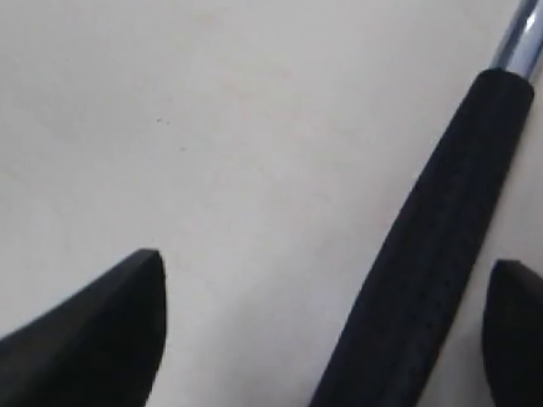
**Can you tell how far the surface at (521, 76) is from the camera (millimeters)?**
174

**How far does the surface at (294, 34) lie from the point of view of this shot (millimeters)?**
200

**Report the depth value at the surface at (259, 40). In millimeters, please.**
201

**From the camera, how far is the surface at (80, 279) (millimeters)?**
184

